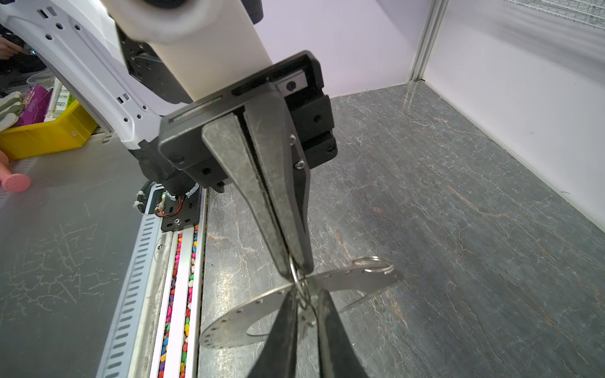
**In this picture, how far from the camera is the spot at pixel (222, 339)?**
11.4 cm

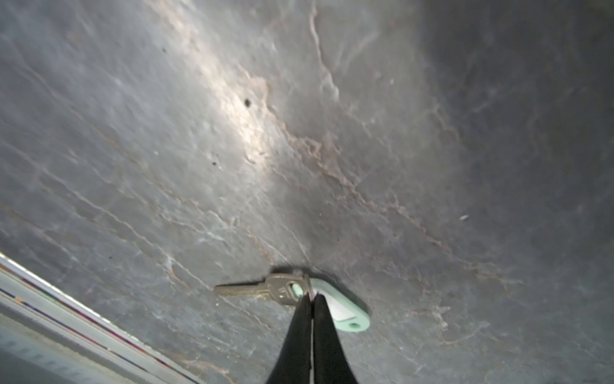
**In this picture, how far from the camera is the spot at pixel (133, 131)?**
7.4 cm

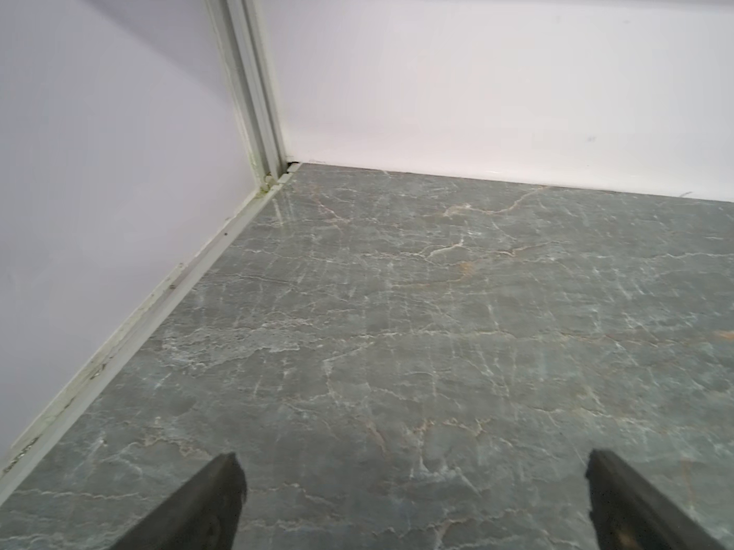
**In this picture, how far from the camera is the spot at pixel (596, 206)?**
34.9 cm

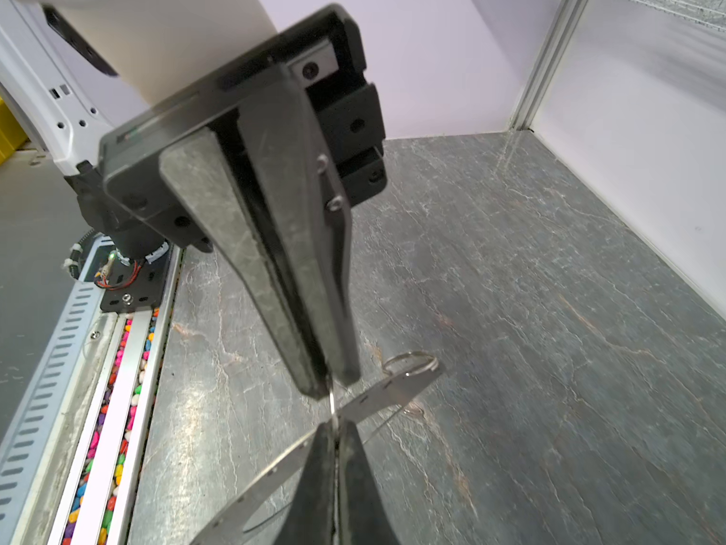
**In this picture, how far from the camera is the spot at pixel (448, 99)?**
71.9 cm

